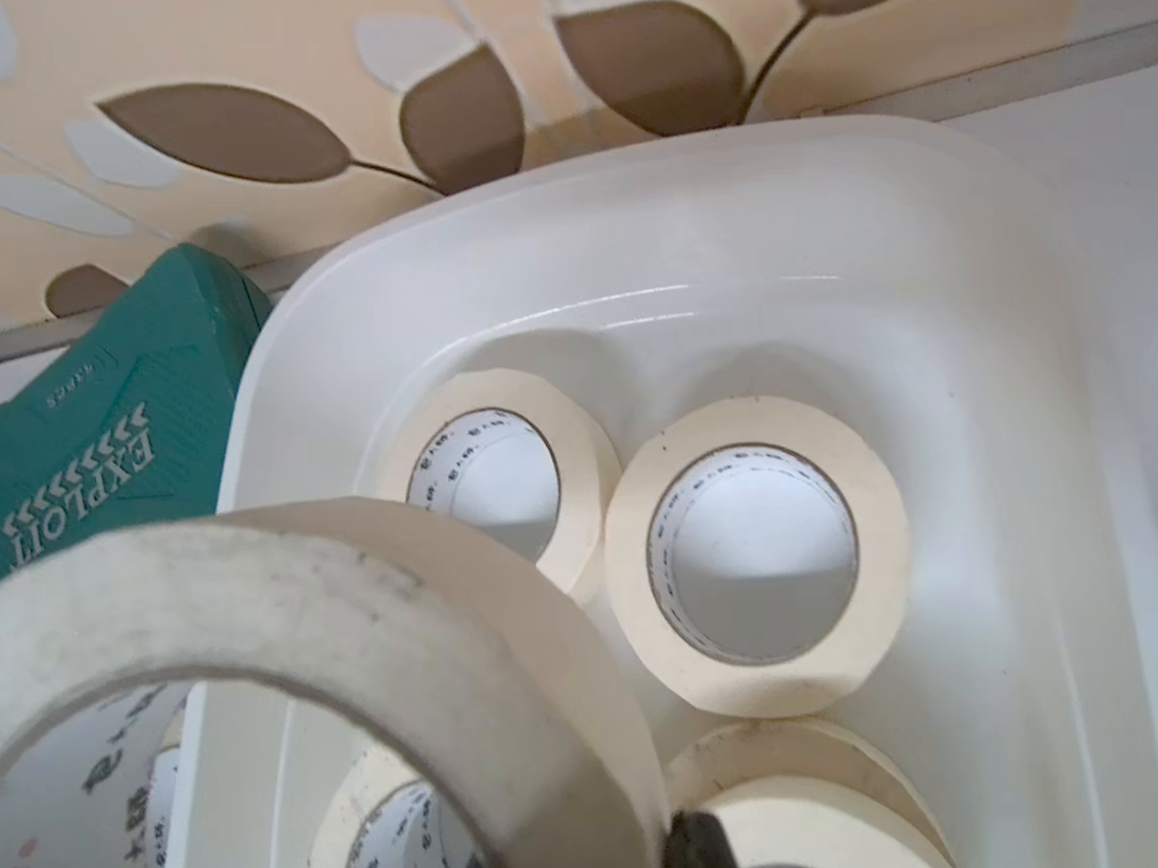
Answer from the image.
Q: Camera distance of the tape roll located at x=735, y=443 (m)? Just the number.
A: 0.273
Q: I want to know how far the teal tool case located at x=95, y=455 is from the camera. Report lengths in m. Just the number.
A: 0.383
Q: The tape roll located at x=735, y=443 width (m)? Just the number.
A: 0.113
